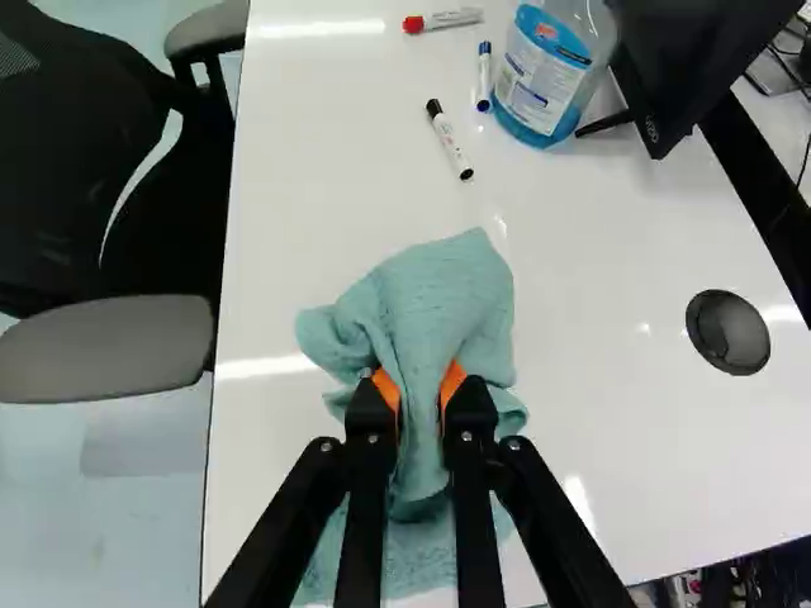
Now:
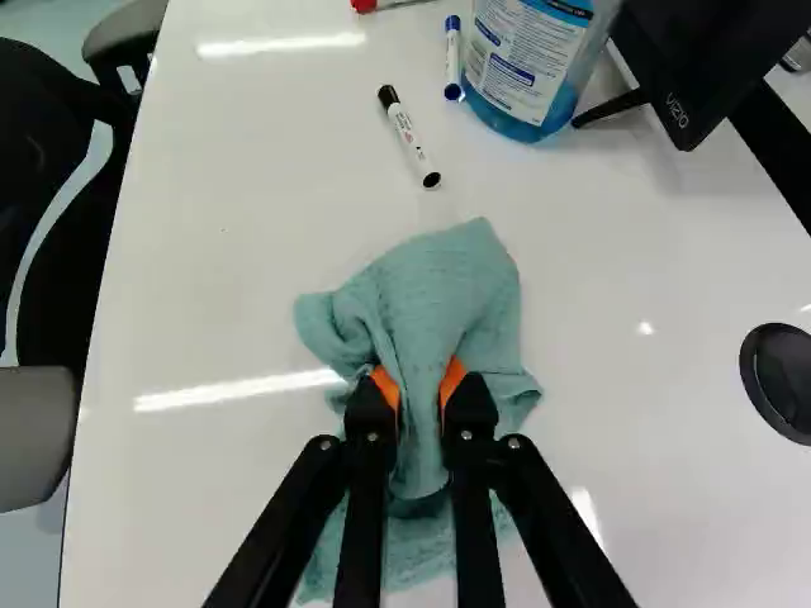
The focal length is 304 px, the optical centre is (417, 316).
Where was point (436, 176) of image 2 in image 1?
[470, 172]
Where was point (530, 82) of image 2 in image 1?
[544, 104]
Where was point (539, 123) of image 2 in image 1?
[549, 133]
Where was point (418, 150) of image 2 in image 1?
[457, 151]
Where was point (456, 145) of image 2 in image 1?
[485, 147]
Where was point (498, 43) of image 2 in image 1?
[522, 74]
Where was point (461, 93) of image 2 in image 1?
[490, 106]
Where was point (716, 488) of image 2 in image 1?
[659, 396]
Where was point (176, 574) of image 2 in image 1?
[294, 428]
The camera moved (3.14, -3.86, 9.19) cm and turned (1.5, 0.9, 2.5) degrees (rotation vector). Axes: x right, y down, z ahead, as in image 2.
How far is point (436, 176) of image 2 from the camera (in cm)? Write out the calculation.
Same point in image 1: (470, 172)
Lens distortion: small
Without the rotation = (470, 172) rotated by (-1.5, -0.9, -2.5) degrees = (458, 180)
Shift in x = 458 − 436 = 22 px
Pixels from centre = 458 − 417 = 41 px
Depth = (focal length × move right − pixels from centre × move ahead) / shift = (304 × 3.14 − 41 × 9.19) / 22 = (954.56 − 376.79) / 22 = 577.77 / 22 = 26.3 cm
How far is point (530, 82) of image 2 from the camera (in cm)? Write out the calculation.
Same point in image 1: (544, 104)
Lens distortion: small
Without the rotation = (544, 104) rotated by (-1.5, -0.9, -2.5) degrees = (527, 112)
Shift in y = 112 − 82 = 30 px
Pixels from centre = 112 − 316 = -204 px
Depth = (focal length × move down − pixels from centre × move ahead) / shift = (304 × (-3.86) − (-204) × 9.19) / 30 = (-1173.44 − (-1874.76)) / 30 = 701.32 / 30 = 23.4 cm
